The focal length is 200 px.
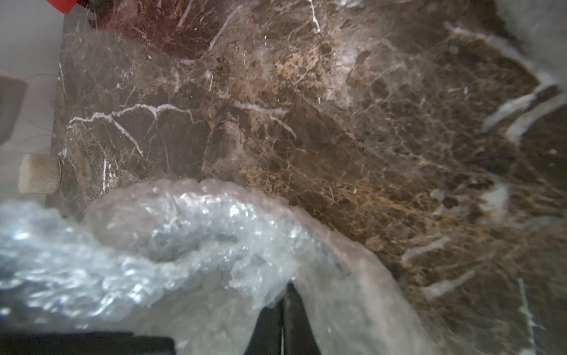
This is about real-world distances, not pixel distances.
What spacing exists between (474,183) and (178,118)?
21.7 centimetres

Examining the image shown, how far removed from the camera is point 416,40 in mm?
100

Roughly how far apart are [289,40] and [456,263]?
150 millimetres

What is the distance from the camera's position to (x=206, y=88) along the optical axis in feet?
0.56

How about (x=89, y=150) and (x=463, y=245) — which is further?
(x=89, y=150)

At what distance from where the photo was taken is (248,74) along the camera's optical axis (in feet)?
0.49

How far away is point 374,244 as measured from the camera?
109 millimetres

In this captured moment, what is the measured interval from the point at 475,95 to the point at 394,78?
0.113 feet

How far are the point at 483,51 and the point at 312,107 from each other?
0.08 m

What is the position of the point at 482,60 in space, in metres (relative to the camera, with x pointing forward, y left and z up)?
(0.089, -0.088, 0.048)

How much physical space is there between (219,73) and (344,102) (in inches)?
4.20

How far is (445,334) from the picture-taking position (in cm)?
9.4

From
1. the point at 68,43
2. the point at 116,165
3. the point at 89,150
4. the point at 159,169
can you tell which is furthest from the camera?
the point at 68,43

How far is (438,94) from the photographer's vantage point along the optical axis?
3.78 inches

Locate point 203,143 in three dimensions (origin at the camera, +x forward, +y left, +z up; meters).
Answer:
(0.172, 0.069, 0.027)

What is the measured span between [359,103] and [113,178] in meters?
0.29

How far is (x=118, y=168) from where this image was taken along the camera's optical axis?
0.24 metres

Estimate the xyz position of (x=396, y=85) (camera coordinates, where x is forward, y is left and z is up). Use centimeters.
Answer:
(10.4, -5.9, 4.5)

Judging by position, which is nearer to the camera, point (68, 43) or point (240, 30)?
point (240, 30)

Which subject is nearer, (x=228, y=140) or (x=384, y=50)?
(x=384, y=50)

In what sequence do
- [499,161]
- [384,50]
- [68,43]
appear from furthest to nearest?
[68,43] → [384,50] → [499,161]

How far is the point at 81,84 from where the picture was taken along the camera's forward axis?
0.30 metres

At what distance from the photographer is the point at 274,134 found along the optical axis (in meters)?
0.14
